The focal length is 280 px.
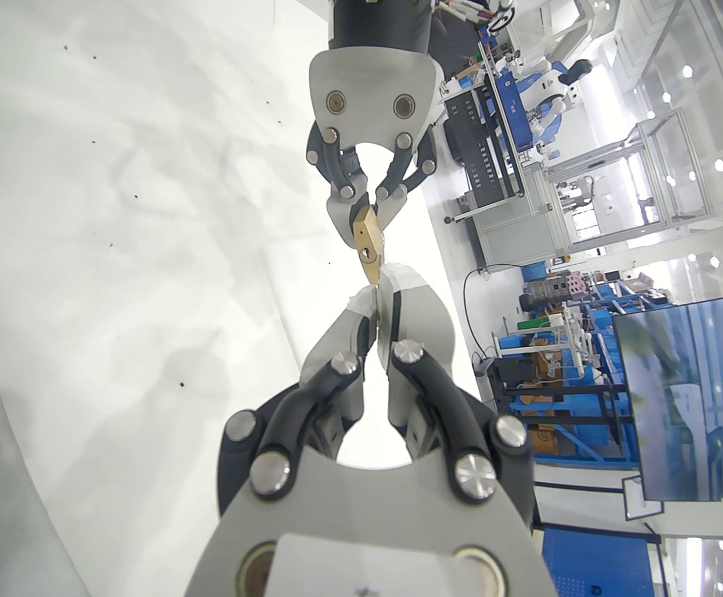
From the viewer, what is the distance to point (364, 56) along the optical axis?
0.141 m

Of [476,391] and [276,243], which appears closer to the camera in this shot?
[276,243]

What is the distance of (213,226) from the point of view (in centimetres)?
23.8

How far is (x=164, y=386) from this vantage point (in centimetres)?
19.5

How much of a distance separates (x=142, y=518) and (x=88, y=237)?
19.1cm

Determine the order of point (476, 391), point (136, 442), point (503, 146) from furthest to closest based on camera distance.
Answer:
point (503, 146)
point (476, 391)
point (136, 442)

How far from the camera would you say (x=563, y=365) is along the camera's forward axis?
272.3 cm

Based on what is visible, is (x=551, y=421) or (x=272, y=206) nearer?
(x=272, y=206)

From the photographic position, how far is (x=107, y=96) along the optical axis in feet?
0.619

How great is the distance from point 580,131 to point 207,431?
6594 mm

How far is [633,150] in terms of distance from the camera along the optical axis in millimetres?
2400

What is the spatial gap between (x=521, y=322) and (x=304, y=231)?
185.40 inches

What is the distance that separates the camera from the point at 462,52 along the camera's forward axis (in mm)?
3492

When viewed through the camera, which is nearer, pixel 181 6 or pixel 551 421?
pixel 181 6

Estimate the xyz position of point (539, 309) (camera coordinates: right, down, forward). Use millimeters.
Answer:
(3224, 200, 4931)

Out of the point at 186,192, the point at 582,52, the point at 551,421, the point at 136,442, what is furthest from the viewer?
the point at 582,52

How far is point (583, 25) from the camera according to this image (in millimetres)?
4127

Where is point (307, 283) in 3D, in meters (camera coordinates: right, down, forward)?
(-0.057, -0.017, 0.302)

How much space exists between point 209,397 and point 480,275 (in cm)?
342.2

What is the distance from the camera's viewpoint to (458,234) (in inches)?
116.21

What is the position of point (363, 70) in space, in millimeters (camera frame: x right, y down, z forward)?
(2, -128, 145)

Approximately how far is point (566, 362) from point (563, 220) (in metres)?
1.442

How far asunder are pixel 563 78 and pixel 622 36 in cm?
346.7
